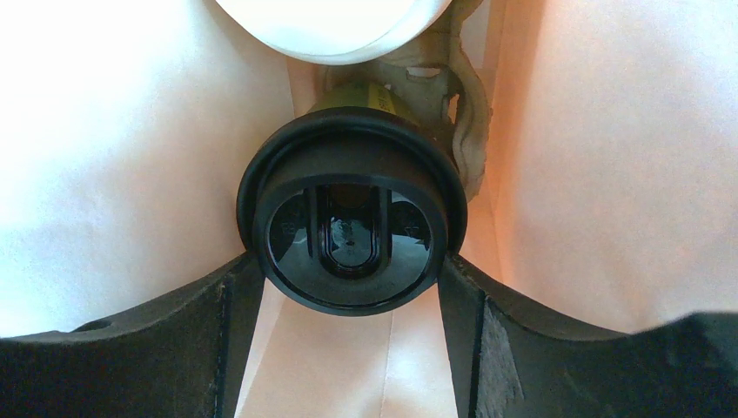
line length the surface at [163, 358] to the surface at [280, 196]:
6.0 centimeters
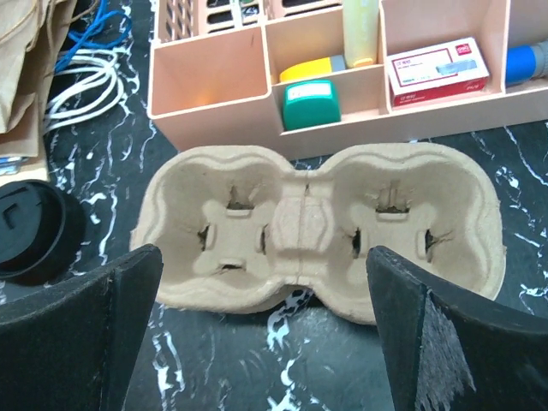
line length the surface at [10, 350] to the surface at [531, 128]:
34.5 centimeters
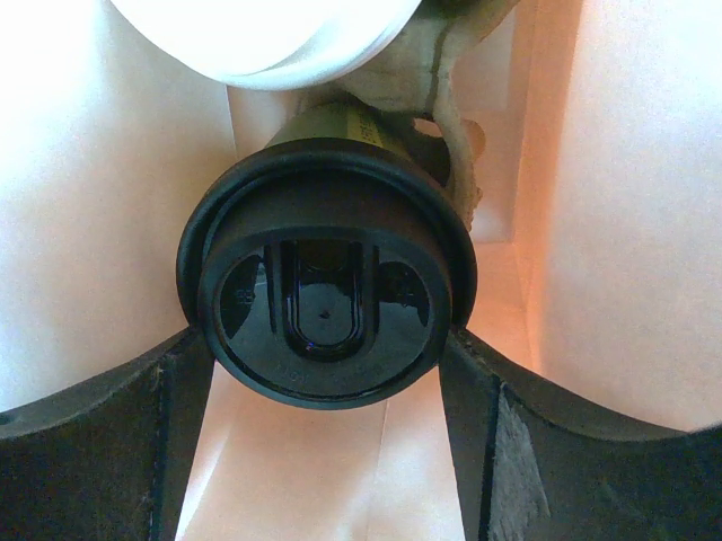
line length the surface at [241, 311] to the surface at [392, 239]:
4.7 centimeters
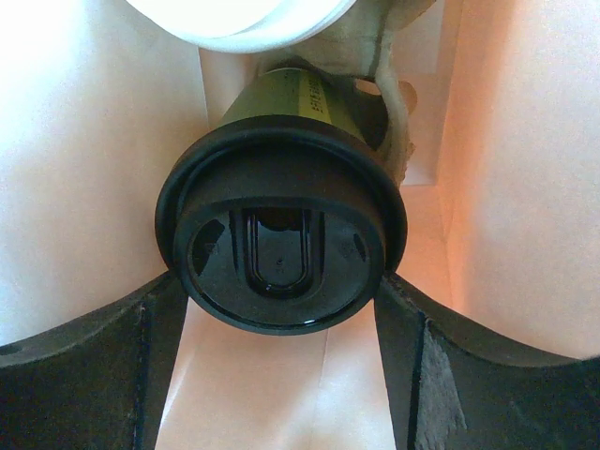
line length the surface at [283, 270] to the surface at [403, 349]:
4.9 centimeters
